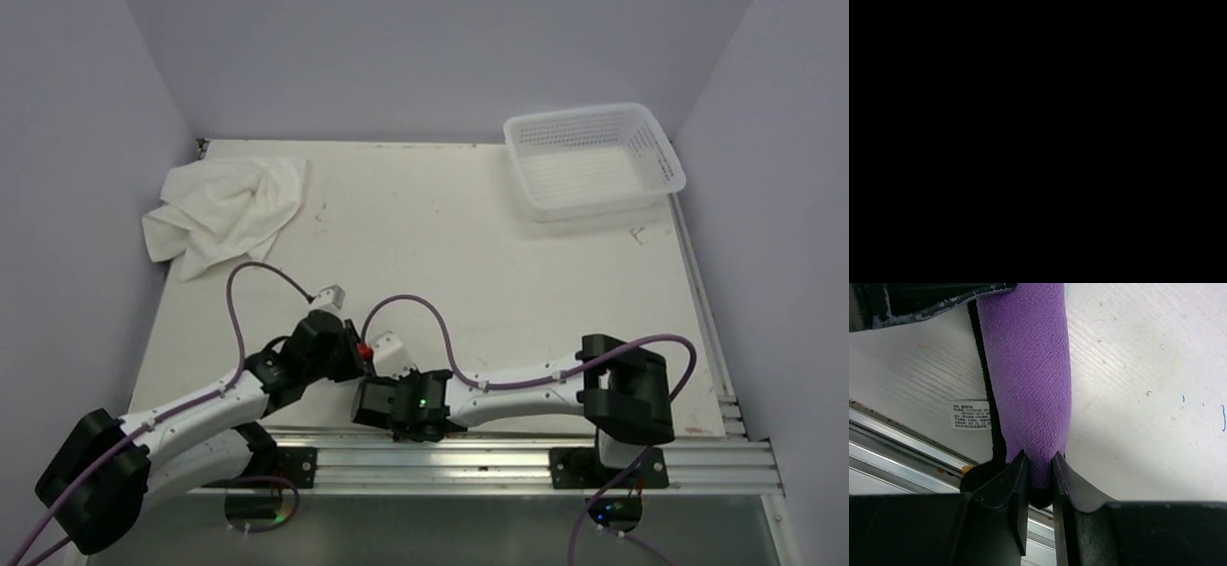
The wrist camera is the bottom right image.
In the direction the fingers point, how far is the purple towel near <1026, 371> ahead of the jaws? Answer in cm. approx. 1.9 cm
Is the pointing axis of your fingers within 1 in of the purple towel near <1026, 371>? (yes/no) no
